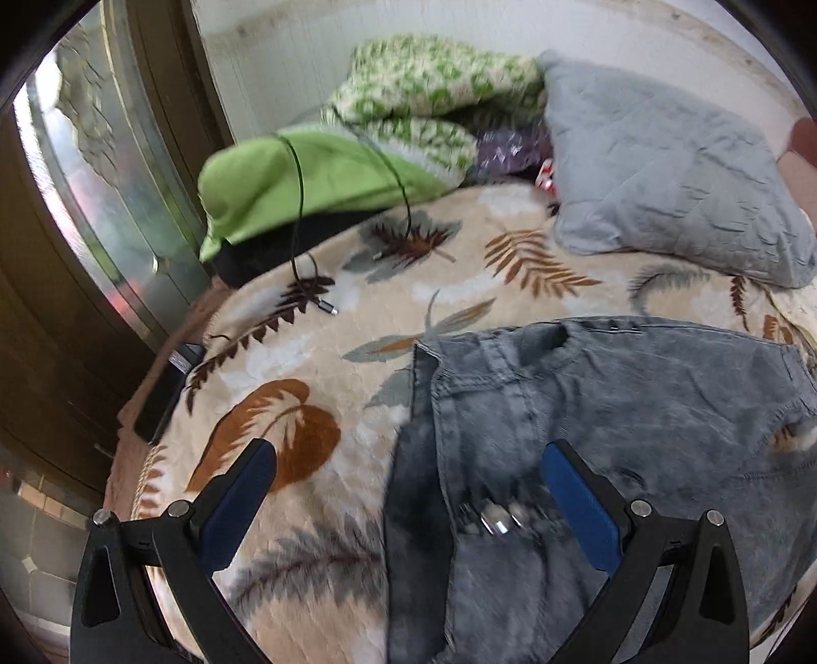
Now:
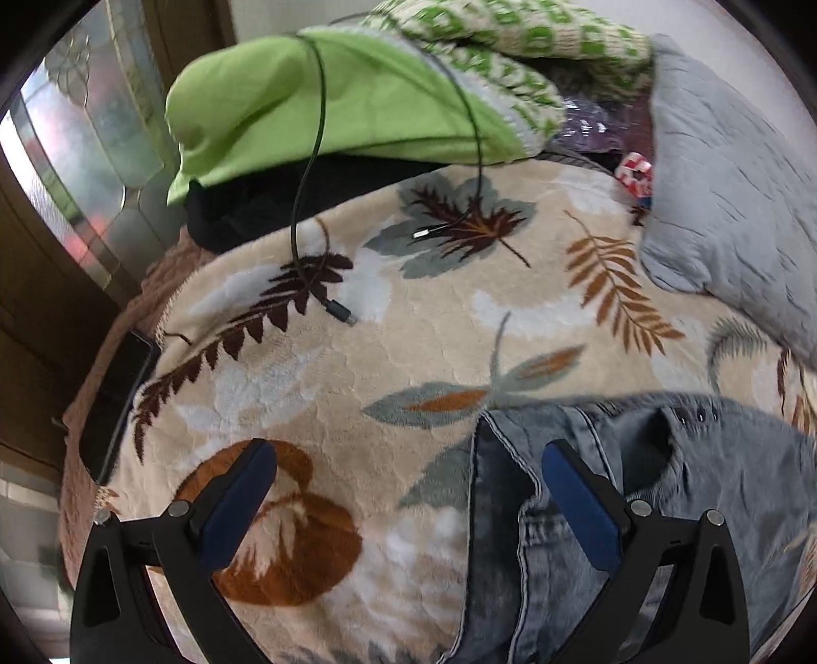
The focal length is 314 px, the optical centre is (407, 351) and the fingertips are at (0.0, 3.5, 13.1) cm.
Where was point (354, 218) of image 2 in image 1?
[332, 251]
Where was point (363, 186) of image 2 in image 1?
[335, 230]
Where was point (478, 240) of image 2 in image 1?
[417, 252]
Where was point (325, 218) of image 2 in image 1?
[313, 253]
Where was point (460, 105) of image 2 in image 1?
[385, 166]
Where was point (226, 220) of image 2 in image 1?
[248, 264]
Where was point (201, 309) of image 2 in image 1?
[238, 316]
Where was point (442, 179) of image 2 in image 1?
[388, 218]
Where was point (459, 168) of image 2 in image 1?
[400, 209]
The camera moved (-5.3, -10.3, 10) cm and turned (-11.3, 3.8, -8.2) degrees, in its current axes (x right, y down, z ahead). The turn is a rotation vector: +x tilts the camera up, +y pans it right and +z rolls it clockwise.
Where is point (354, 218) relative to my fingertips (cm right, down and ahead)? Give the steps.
Match in image 1: (332, 251)
Lens distortion: small
Corrected for the turn = (332, 251) rotated by (11.3, -3.8, 8.2) degrees = (323, 162)
Shift in y = 162 - 218 = -56 px
Pixels from centre = 162 - 351 = -189 px
Depth = (focal length * move down - pixels from centre * move ahead) / shift = (314 * (-10.3) - (-189) * 10) / (-56) = (-3234.2 - (-1890)) / (-56) = -1344.2 / (-56) = 24.0 cm
Right of the camera ~ -4.3 cm
Down from the camera ~ -10.9 cm
From the fingertips = (right, down, depth) - fingertips = (-4.3, -10.9, 24.0) - (0.0, 3.5, 13.1) = (-4.3, -14.4, 10.9) cm
Would closing now pinch that exact spot? no
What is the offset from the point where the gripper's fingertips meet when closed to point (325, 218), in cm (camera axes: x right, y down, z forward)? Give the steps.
Match in image 1: (313, 253)
Lens distortion: small
Corrected for the turn = (313, 253) rotated by (11.3, -3.8, 8.2) degrees = (301, 160)
Shift in y = 160 - 218 = -58 px
Pixels from centre = 160 - 351 = -191 px
Depth = (focal length * move down - pixels from centre * move ahead) / shift = (314 * (-10.3) - (-191) * 10) / (-58) = (-3234.2 - (-1910)) / (-58) = -1324.2 / (-58) = 22.8 cm
Right of the camera ~ -6.6 cm
Down from the camera ~ -10.6 cm
From the fingertips = (right, down, depth) - fingertips = (-6.6, -10.6, 22.8) - (0.0, 3.5, 13.1) = (-6.6, -14.1, 9.7) cm
Would closing now pinch that exact spot? no
